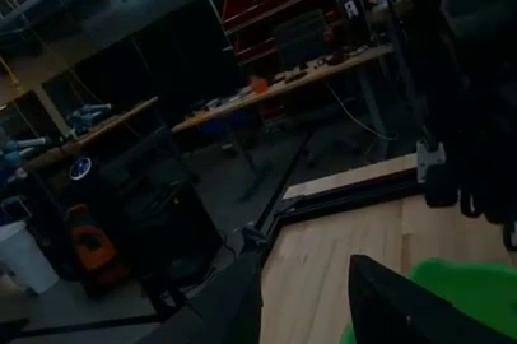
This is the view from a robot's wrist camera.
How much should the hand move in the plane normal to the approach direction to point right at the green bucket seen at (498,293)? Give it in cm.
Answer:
Right 16.5 centimetres, down 12.2 centimetres
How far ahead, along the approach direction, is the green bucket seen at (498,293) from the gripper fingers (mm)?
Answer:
185 millimetres
